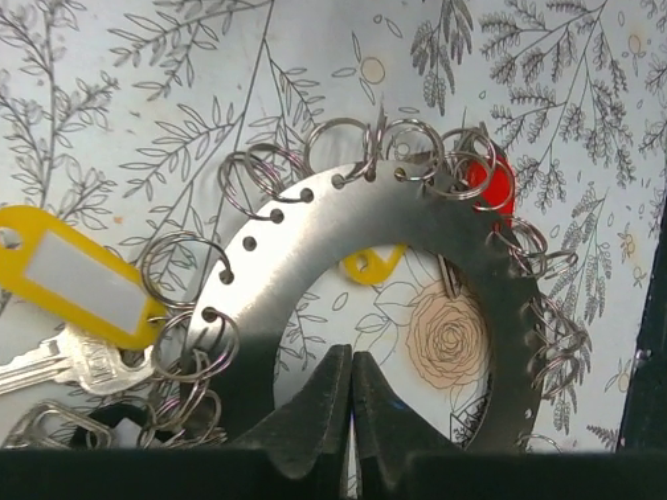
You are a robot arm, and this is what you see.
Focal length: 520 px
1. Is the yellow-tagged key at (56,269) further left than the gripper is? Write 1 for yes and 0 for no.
1
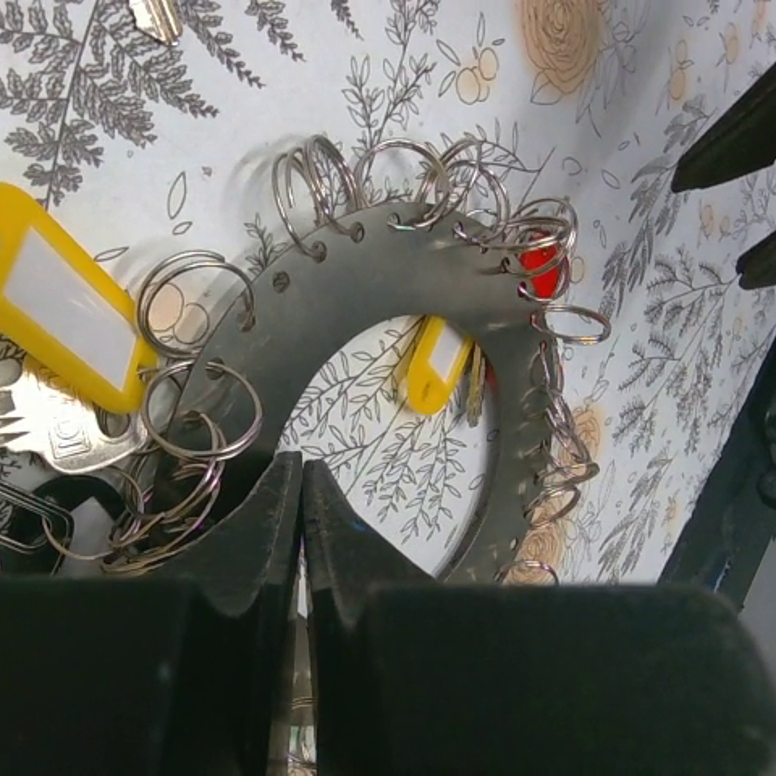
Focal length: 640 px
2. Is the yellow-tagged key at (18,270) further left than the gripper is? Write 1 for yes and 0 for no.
1
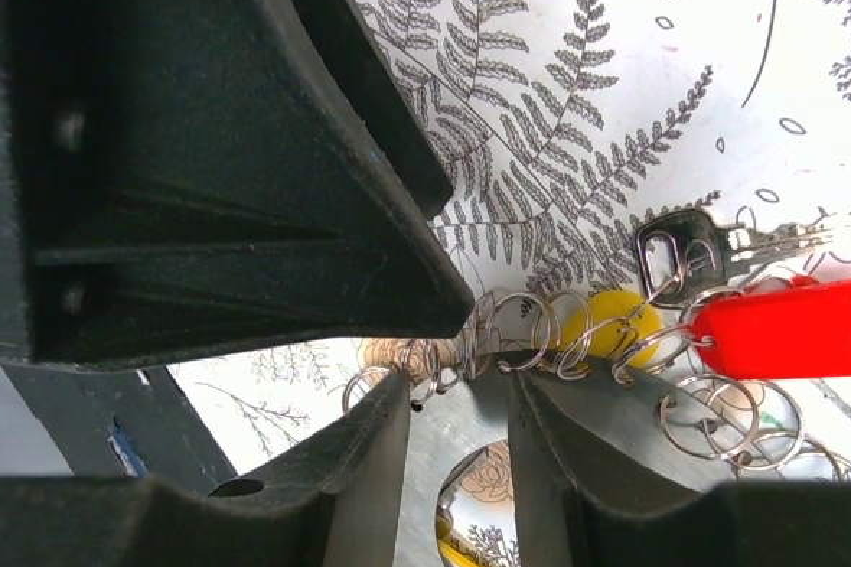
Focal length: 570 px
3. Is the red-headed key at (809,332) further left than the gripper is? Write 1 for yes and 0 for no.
0
